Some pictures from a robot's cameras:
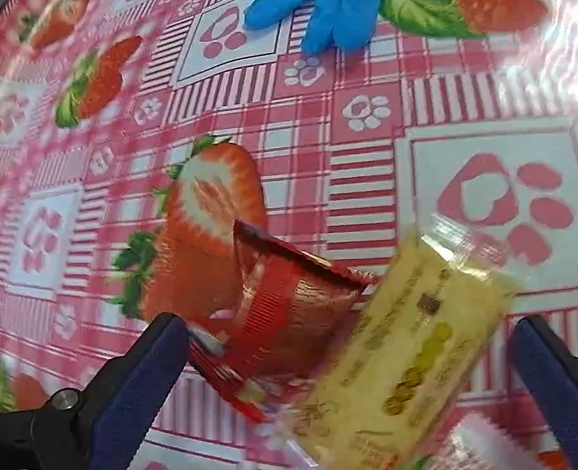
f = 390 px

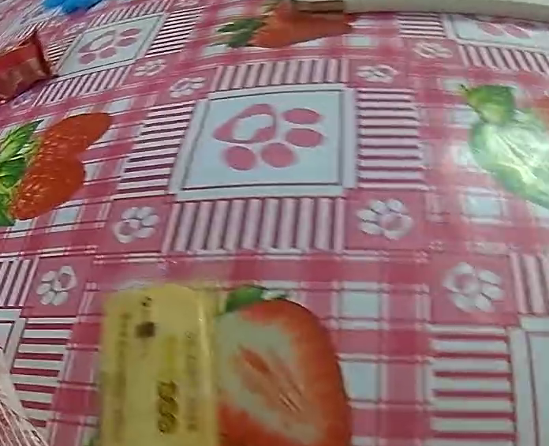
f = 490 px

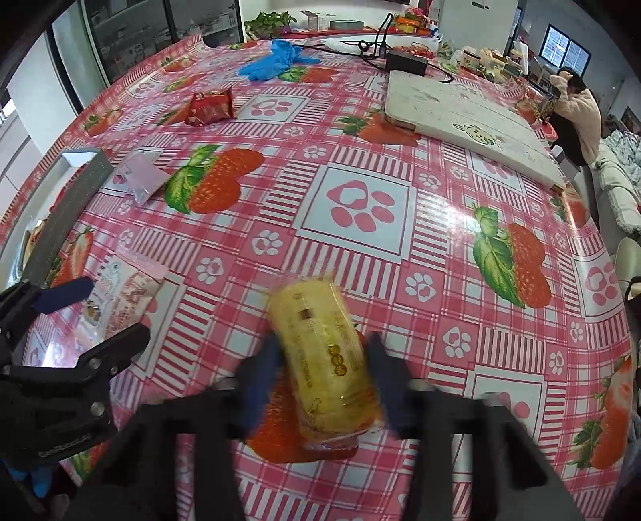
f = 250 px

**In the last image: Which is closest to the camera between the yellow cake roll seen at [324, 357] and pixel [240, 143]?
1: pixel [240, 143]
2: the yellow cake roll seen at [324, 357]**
2

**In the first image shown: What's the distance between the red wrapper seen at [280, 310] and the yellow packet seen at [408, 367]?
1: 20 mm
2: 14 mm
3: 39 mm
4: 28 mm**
3

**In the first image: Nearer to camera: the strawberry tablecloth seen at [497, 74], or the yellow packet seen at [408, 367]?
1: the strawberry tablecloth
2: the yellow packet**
2

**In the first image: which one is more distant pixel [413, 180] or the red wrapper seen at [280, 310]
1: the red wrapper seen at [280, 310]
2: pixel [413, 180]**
2

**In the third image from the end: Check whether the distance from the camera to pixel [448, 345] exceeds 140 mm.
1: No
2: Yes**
1

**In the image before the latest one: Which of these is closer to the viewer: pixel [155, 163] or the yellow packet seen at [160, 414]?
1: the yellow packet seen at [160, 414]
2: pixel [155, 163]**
1

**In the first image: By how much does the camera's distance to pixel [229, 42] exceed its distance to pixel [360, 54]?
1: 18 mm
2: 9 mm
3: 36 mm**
3

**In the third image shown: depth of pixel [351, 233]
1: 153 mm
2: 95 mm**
1

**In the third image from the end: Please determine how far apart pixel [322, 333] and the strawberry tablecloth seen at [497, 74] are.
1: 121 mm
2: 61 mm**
1

